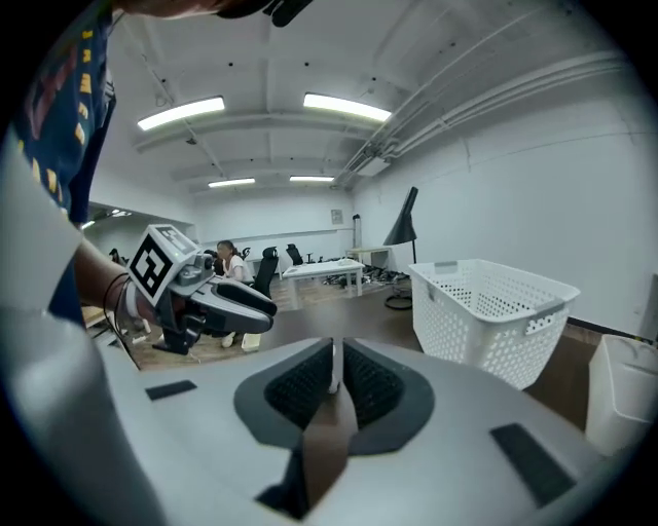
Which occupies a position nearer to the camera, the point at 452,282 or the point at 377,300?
the point at 452,282

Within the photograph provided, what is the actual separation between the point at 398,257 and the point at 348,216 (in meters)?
2.770

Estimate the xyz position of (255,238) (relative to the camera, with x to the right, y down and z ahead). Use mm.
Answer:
(-2662, -766, 4796)

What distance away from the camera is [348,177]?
15.409 feet

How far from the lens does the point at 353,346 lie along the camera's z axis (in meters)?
0.090

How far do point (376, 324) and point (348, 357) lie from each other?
47.8 centimetres

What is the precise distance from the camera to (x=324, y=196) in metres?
5.412

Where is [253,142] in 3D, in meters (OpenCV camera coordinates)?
(-1.857, -2.713, 2.753)

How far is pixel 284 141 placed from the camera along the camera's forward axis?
295.5 cm

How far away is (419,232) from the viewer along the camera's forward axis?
122.78 inches

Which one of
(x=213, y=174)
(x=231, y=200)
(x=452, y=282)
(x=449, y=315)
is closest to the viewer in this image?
(x=449, y=315)

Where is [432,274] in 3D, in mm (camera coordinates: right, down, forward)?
(302, 41, 438)

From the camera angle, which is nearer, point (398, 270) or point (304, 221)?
point (398, 270)

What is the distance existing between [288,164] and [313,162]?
71.6 centimetres

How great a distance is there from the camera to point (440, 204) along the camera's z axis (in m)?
2.526

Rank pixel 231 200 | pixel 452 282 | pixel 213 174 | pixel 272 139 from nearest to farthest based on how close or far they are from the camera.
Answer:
pixel 452 282
pixel 272 139
pixel 213 174
pixel 231 200

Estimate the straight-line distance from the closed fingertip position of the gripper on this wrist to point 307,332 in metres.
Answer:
0.459

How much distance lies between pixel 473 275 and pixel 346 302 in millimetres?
539

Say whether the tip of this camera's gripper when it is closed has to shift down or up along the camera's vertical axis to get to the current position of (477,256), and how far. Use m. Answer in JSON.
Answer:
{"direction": "up", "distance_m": 0.142}

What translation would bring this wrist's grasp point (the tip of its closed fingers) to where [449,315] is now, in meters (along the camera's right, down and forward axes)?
(0.190, 0.034, 0.102)

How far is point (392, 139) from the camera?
2.574 m

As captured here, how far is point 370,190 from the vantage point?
4.655 metres

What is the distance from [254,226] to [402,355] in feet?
18.141

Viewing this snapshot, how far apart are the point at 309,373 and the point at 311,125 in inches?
141.96

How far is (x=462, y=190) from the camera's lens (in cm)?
204.8

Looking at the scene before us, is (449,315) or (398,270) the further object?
(398,270)

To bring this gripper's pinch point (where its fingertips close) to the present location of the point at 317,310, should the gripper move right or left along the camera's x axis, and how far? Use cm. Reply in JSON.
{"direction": "left", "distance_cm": 7.6}
